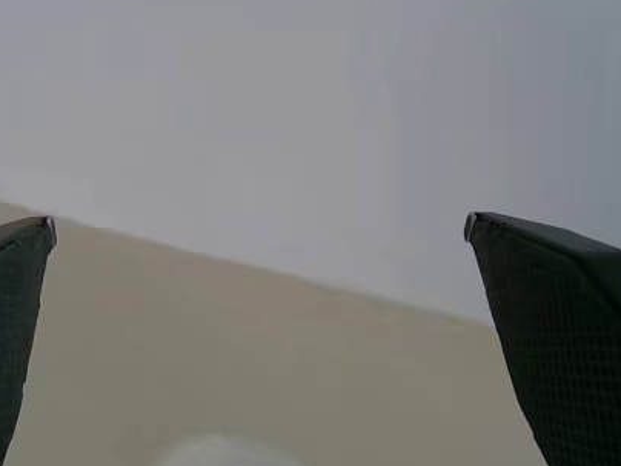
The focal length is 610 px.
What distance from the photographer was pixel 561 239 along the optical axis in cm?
8.5

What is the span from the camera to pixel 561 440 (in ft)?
0.265

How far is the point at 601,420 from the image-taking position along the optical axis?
0.239 ft

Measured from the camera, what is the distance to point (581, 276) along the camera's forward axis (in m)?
0.076

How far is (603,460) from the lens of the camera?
0.073 metres

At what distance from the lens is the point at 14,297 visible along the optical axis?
8.0 cm

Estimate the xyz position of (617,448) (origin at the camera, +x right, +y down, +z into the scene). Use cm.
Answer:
(3.3, 2.3, 7.1)

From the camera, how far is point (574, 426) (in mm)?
78

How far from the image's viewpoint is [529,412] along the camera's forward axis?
0.089m

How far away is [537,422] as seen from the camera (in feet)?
0.284
